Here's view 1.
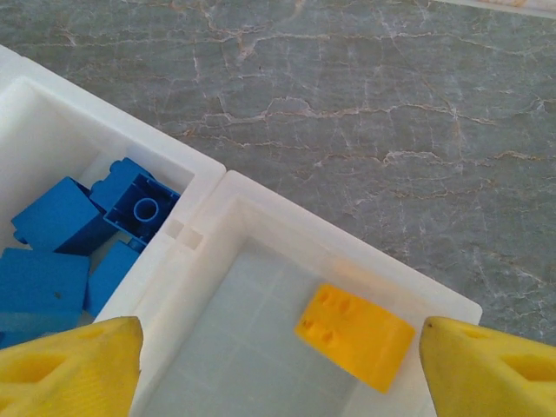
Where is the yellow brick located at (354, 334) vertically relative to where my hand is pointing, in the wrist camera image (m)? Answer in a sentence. Measured in the wrist cam image, the yellow brick located at (354, 334)'s vertical distance from the end effector's aim line is 0.061 m down.
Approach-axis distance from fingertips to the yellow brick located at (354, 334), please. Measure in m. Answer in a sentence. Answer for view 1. In the gripper's forward direction, the gap from the tips to the yellow brick located at (354, 334) measures 0.056 m.
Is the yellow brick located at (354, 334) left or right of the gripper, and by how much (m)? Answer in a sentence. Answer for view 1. The side offset from the fingertips to the yellow brick located at (354, 334) works out to 0.037 m right.
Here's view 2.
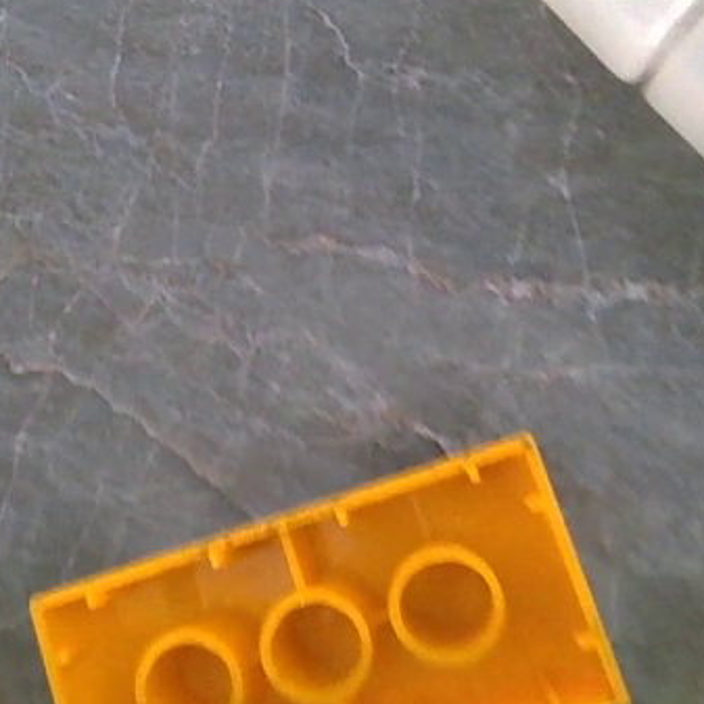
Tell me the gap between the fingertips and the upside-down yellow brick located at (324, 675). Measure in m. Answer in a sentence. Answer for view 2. The separation between the fingertips and the upside-down yellow brick located at (324, 675) measures 0.002 m.
